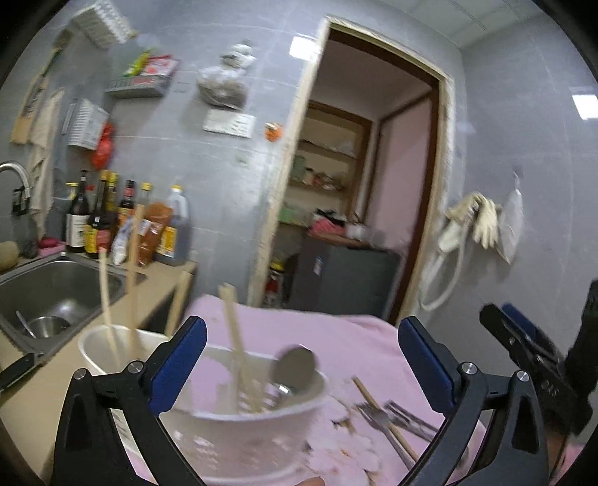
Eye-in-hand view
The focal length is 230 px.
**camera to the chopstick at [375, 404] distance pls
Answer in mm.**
272mm

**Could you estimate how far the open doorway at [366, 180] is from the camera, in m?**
2.009m

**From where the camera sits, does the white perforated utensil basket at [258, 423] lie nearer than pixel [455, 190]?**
yes

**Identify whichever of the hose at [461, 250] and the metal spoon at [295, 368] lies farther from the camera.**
the hose

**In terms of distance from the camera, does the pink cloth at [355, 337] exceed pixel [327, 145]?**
no

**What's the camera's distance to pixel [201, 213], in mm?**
727mm

